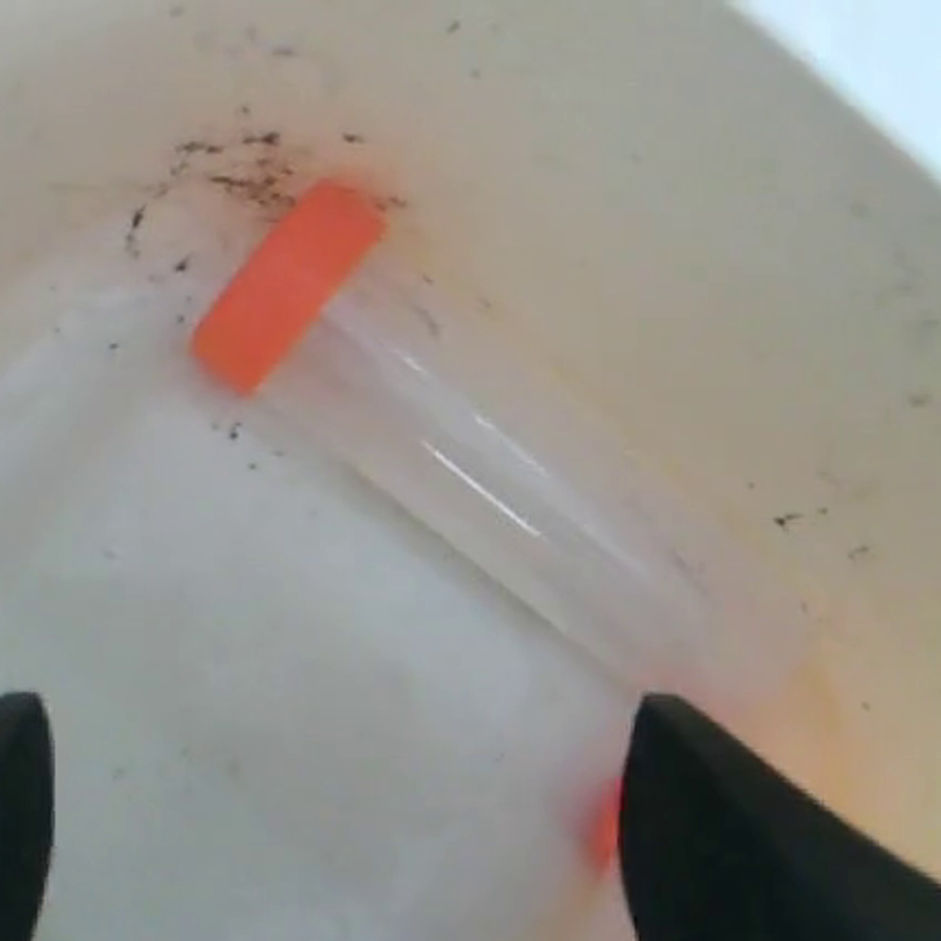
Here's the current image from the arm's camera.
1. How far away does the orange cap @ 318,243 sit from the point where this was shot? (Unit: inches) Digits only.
6.7
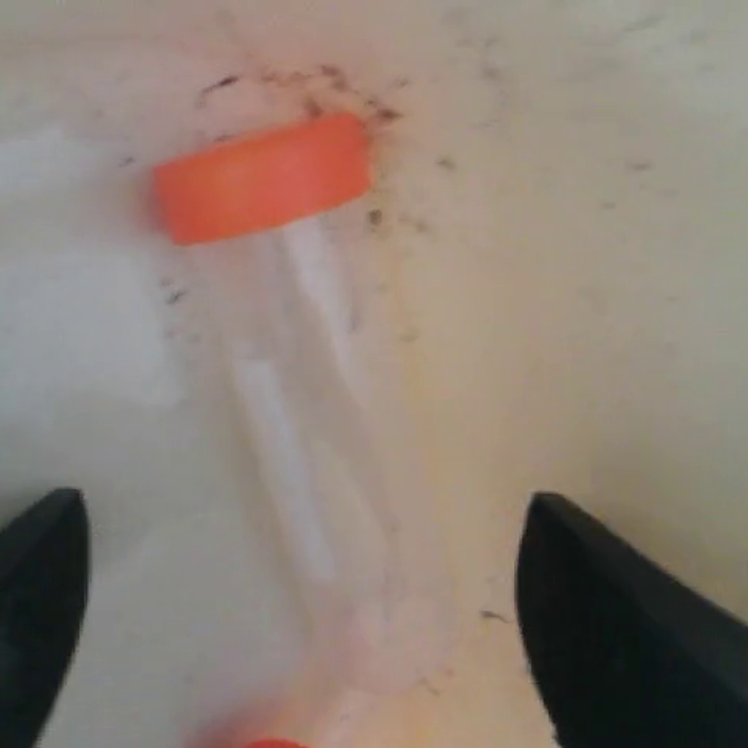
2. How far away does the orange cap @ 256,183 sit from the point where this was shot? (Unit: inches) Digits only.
4.4
